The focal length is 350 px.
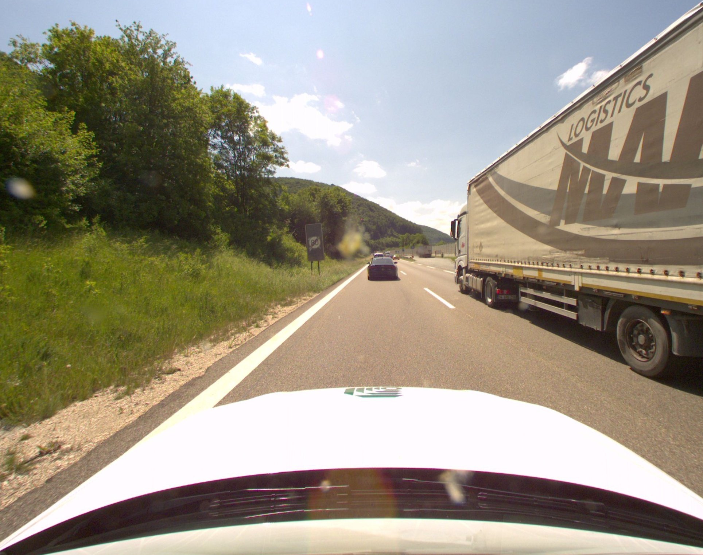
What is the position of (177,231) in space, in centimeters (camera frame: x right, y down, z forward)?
(-1074, -285, 2241)

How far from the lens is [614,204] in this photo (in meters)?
4.57

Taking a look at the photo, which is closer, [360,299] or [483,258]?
[483,258]

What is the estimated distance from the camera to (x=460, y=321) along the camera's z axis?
26.0 feet

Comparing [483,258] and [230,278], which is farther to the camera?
[230,278]

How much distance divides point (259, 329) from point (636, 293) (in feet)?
21.7

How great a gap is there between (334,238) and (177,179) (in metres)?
47.3

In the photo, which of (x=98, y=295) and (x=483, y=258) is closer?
(x=98, y=295)

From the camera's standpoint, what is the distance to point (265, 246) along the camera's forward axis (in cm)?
2640

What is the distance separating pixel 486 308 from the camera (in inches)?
381

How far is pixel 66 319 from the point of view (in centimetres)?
718

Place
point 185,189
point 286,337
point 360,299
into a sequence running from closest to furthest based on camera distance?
1. point 286,337
2. point 360,299
3. point 185,189

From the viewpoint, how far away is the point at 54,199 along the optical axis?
458 inches

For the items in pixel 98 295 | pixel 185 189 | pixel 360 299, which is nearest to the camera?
pixel 98 295

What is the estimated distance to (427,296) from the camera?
12.8 meters

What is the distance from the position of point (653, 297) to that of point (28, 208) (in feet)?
50.4

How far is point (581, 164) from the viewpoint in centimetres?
527

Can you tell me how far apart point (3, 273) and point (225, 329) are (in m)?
5.10

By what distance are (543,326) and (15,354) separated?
29.7ft

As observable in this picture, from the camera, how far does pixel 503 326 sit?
7340 millimetres

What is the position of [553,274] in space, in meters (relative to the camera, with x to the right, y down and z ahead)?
(3.72, -0.06, 6.31)

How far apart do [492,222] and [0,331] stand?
33.9ft

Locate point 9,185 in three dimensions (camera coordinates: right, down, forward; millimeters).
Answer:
(-9996, -2696, 10766)
